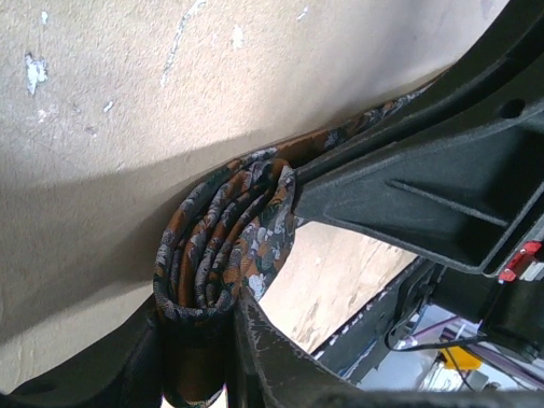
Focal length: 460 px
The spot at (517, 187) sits 18 centimeters from the camera.
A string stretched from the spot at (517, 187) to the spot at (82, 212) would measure 16 centimeters.
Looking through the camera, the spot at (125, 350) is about 9 centimeters away.
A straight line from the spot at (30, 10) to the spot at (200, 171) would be 8 centimeters long.
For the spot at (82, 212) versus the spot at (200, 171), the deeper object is the spot at (200, 171).
